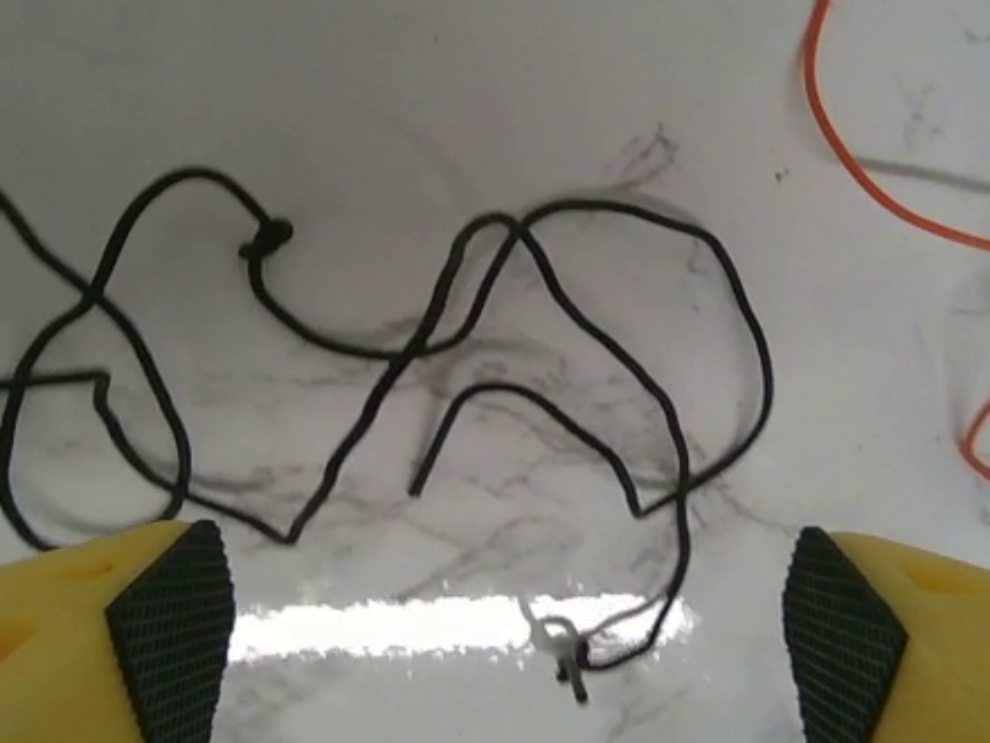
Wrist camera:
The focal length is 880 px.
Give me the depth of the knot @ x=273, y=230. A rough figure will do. 5 inches
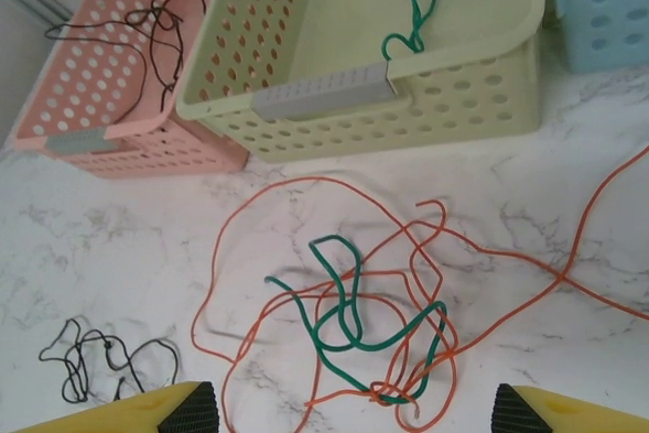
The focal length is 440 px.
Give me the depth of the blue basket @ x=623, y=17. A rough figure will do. 8 inches
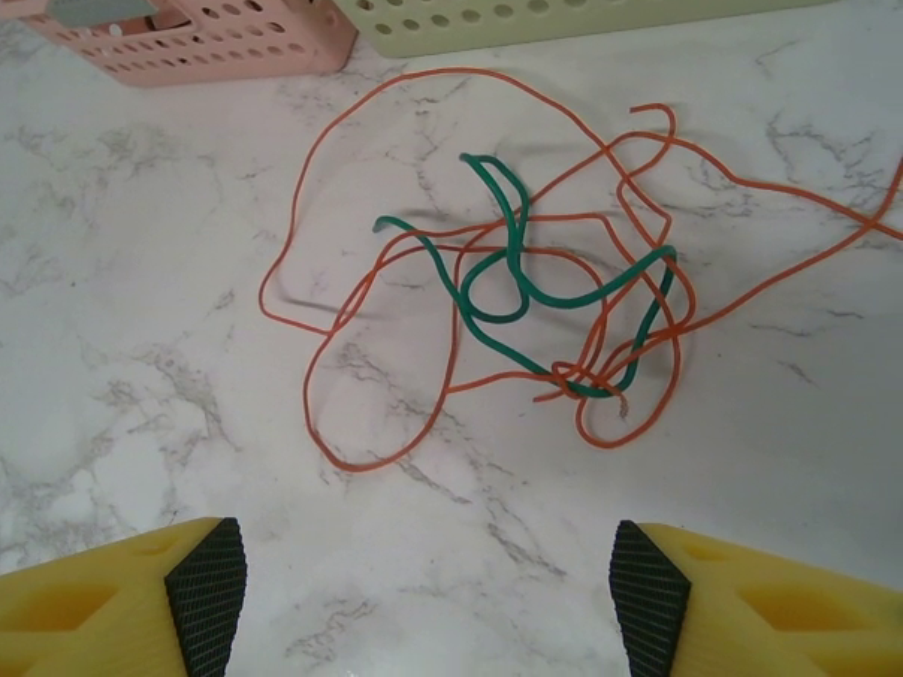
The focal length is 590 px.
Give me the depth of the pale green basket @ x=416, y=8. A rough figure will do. 10 inches
